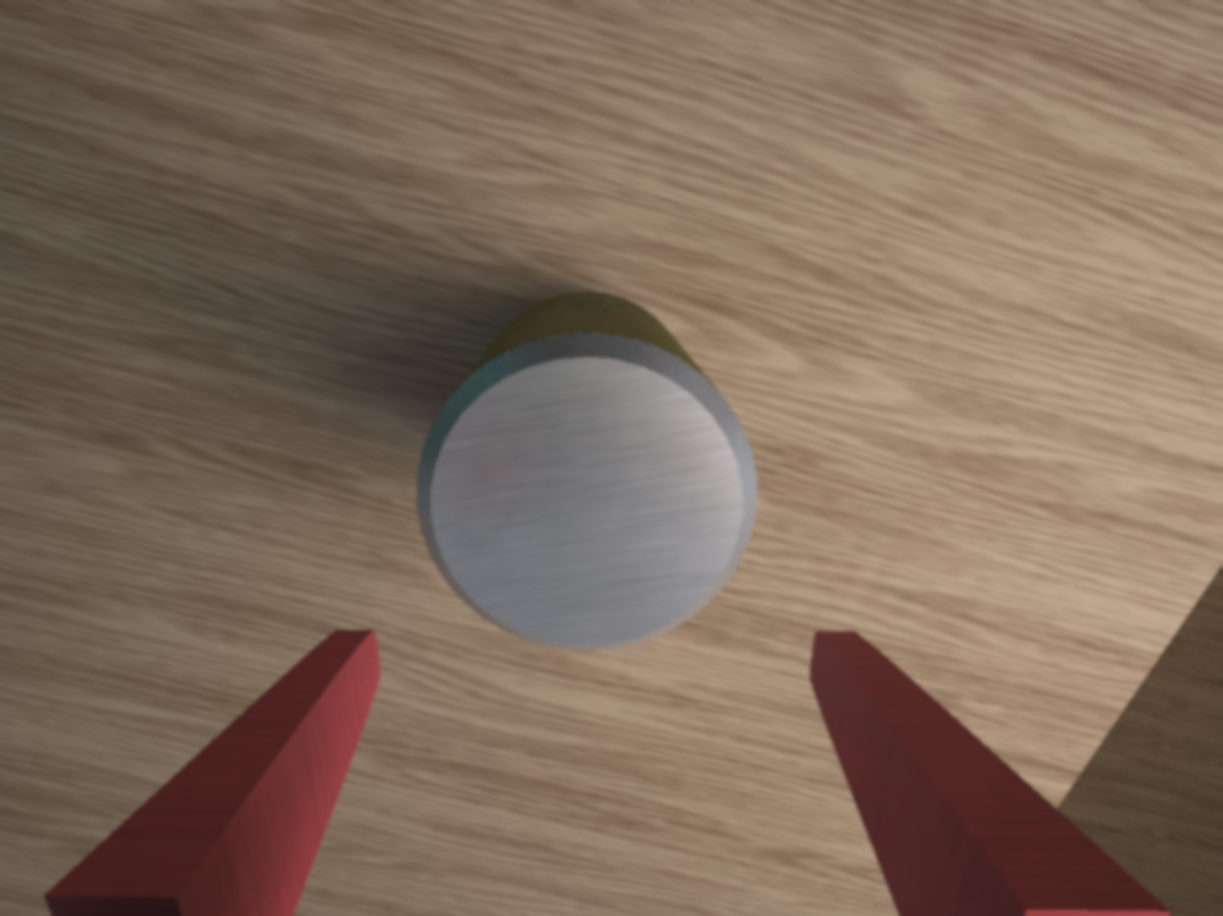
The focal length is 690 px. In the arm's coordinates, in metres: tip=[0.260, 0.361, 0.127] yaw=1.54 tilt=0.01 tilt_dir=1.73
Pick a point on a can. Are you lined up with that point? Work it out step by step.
Can: at (586, 480)
Where the gripper would land: (591, 548)
Error right in the picture ~ -0.001 m
Error up in the picture ~ 0.015 m
Picture right, in the arm's axes = (cos(yaw), sin(yaw)) = (cos(1.54), sin(1.54)) = (0.031, 1.000)
Picture up, in the arm's axes = (-sin(yaw), cos(yaw)) = (-1.000, 0.031)
Move = error right * picture right + error up * picture up = -0.001 * (0.031, 1.000) + 0.015 * (-1.000, 0.031) = (-0.015, -0.001) m
New position = tip + move = (0.260, 0.361) + (-0.015, -0.001) = (0.245, 0.360) m
Length of the move = sqrt((-0.015)**2 + (-0.001)**2) = 0.015 m
Lined up (within 0.02 m)? 0.015 < 0.02, so yes
